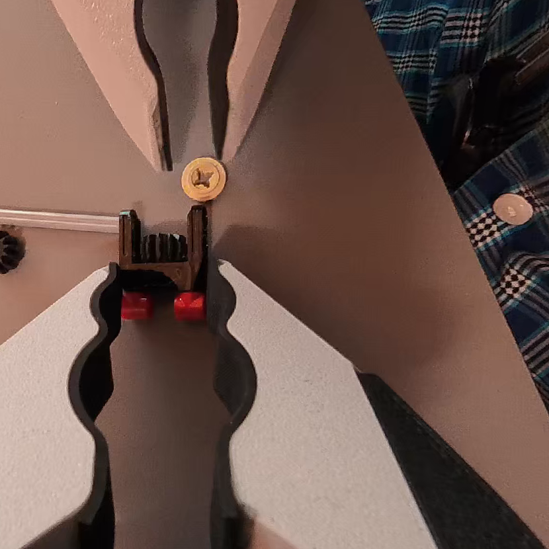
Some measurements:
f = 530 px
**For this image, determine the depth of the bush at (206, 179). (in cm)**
16.0 cm

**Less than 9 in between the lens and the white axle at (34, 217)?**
yes

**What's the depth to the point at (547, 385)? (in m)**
0.179 m

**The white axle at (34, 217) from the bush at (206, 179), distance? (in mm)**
54 mm

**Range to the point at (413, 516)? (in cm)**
7.2 cm

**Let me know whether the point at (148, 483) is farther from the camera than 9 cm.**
yes

